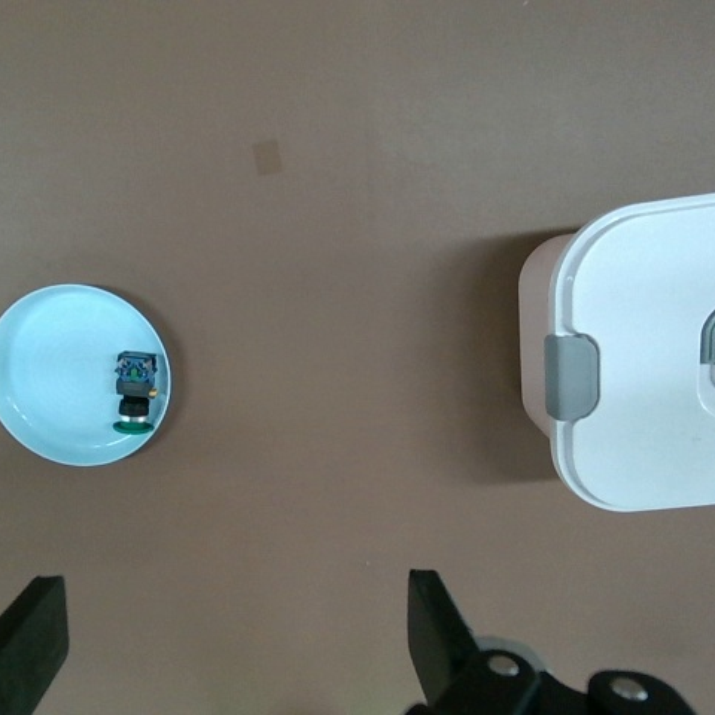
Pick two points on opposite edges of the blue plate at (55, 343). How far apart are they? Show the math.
True span ≈ 18.4 cm
Opposite edges: (77, 285), (77, 465)
Apparent span = 465 - 285 = 180 px
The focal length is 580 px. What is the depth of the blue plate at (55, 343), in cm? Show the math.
Distance from the camera = focal length × true span / apparent span = 580 × 18.4 / 180 = 59.3 cm
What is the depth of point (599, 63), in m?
0.52
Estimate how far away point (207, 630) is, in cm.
64.9
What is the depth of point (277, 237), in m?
0.55
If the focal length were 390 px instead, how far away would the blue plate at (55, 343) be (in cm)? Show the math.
Distance from the camera = focal length × true span / apparent span = 390 × 18.4 / 180 = 39.9 cm
